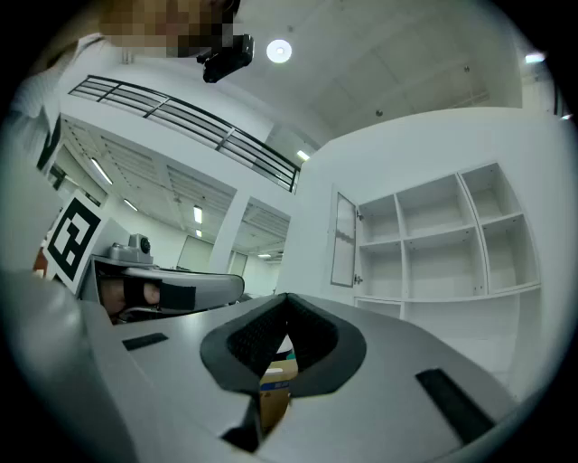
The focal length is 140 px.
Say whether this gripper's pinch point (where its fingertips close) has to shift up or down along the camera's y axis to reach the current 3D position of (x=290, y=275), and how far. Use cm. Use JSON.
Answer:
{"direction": "down", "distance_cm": 52.2}

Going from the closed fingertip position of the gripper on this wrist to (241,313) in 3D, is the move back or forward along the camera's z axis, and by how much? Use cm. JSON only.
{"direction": "back", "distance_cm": 3.2}

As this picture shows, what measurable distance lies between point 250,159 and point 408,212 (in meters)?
2.472

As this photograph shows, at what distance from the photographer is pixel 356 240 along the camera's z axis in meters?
0.820

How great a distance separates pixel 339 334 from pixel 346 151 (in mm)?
2184

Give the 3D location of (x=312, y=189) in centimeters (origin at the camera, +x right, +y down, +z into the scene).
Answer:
(35.2, -62.7, 208.1)

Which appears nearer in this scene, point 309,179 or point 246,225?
point 309,179

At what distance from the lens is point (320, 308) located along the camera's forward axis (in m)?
0.082

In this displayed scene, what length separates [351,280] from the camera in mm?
716

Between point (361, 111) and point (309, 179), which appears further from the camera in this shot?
point (361, 111)

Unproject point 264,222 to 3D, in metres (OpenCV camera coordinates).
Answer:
(-0.597, -0.152, 3.161)

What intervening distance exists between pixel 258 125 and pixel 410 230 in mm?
3419

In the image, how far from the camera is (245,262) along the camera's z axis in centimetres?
603.9

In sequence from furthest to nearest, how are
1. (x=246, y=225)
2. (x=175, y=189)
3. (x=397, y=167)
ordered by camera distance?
(x=246, y=225), (x=175, y=189), (x=397, y=167)

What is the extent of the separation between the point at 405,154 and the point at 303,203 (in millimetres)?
1473

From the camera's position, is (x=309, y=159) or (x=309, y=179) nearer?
(x=309, y=179)

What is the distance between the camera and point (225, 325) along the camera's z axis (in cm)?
6.0

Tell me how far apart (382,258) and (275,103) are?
3.667 meters

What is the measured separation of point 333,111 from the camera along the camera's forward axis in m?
2.852

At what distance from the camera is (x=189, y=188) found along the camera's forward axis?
2377 millimetres

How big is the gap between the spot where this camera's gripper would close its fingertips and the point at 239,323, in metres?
0.048

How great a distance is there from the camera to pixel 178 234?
188.95 inches

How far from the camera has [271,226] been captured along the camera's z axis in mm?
3249

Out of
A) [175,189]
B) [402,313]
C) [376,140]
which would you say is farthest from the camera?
[175,189]

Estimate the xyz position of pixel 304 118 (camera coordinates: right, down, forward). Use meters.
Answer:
(0.383, -2.787, 2.888)

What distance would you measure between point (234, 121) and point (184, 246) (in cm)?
513.2

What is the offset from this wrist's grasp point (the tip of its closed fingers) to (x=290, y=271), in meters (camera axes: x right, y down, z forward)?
(0.016, 0.485, 1.584)
